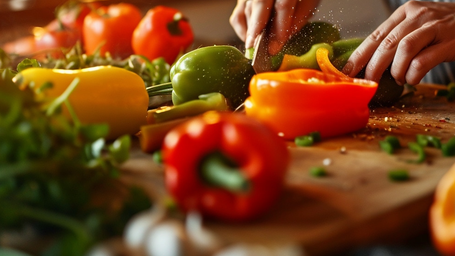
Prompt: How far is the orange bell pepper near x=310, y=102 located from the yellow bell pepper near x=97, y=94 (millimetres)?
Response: ~161 millimetres

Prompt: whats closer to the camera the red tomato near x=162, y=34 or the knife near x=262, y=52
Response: The knife, by the look of it.

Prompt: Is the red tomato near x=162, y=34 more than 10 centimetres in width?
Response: no

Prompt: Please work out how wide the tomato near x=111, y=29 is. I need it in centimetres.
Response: Around 7 centimetres, I'd say.

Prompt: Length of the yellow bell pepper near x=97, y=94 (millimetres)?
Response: Approximately 101 millimetres.

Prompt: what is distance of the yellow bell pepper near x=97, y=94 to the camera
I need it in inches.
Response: Close to 29 inches.

